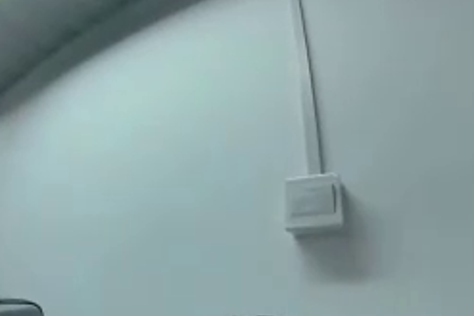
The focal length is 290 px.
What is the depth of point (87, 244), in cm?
65.8
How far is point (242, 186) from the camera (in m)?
0.540
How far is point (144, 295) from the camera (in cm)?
53.1
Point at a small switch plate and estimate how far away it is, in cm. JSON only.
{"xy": [315, 200], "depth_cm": 42.7}
